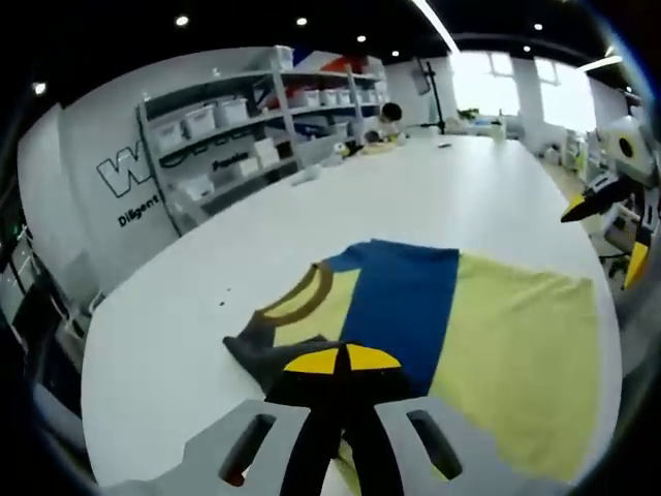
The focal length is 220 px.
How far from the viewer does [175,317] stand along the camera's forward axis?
0.32 m

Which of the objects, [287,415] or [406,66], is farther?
[406,66]

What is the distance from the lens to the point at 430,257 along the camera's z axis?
29.1 centimetres

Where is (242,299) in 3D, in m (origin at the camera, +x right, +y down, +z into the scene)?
(-0.149, 0.083, 0.324)

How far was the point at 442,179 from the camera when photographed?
576mm

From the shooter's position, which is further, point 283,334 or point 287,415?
point 283,334

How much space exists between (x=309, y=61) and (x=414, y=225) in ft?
13.68

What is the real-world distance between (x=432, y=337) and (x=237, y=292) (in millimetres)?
303

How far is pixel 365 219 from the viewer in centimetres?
46.0

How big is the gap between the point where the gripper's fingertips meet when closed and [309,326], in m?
0.13

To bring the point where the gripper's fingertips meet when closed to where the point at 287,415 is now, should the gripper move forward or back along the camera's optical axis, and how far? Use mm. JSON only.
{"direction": "back", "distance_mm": 74}

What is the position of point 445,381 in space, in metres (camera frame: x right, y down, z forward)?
(0.099, 0.120, 0.151)

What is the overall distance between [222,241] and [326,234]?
32.2cm

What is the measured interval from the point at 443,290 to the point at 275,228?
0.42m

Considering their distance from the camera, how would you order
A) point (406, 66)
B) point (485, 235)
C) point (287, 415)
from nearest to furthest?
point (287, 415), point (485, 235), point (406, 66)

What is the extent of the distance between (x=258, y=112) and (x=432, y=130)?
2251 mm

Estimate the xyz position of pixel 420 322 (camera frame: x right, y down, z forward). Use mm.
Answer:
(92, 81, 212)

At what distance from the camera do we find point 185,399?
0.571 ft

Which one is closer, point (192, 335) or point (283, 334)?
point (283, 334)

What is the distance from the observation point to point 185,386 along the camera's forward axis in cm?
19.0

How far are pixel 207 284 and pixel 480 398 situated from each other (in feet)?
1.54

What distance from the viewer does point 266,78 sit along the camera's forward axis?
6.395 feet

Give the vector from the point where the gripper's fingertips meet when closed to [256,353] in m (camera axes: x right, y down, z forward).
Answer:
(-0.083, 0.066, 0.085)

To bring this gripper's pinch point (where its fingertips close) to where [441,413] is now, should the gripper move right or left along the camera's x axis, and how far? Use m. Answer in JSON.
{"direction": "right", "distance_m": 0.035}

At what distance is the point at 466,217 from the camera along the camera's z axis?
0.37 metres

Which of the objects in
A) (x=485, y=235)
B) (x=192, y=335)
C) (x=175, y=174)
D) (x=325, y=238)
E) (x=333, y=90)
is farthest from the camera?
(x=333, y=90)

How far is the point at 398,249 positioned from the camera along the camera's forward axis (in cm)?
32.8
